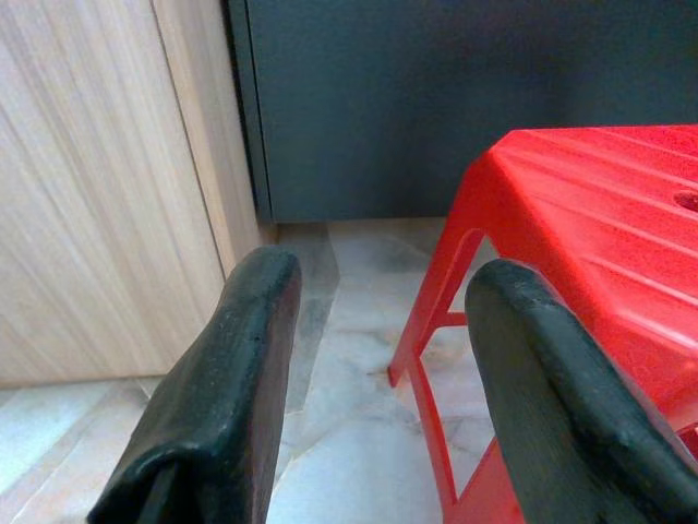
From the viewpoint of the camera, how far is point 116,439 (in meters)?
0.633

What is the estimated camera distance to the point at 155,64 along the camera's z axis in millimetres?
323

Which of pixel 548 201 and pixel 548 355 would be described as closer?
pixel 548 355

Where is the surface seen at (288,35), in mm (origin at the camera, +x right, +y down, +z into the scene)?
(-64, -241, 476)

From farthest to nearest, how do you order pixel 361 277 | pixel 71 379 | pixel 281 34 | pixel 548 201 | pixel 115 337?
pixel 361 277 → pixel 71 379 → pixel 115 337 → pixel 281 34 → pixel 548 201

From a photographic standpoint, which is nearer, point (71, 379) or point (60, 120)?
point (60, 120)

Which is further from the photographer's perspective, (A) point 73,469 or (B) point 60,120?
(A) point 73,469

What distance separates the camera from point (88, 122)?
34.9 centimetres

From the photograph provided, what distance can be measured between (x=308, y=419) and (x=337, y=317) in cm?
20.2

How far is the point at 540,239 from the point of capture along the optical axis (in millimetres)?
313

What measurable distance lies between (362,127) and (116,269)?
0.327m

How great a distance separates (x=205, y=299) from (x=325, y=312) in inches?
13.17

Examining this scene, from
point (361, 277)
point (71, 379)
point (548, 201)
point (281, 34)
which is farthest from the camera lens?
point (361, 277)

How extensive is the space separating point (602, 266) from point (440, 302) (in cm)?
26.9

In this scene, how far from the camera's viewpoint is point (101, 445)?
0.627 meters

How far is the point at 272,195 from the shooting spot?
62.3 cm

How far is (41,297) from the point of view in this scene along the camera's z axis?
487 millimetres

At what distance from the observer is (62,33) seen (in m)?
0.304

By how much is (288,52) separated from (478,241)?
0.289 m

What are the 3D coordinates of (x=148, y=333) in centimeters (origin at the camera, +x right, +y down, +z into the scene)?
(-24.4, 8.8, 54.5)

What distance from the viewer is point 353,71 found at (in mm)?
509

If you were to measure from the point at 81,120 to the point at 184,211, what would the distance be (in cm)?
10.9

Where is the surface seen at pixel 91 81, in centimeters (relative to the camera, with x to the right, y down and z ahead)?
(-18.9, -13.2, 32.7)
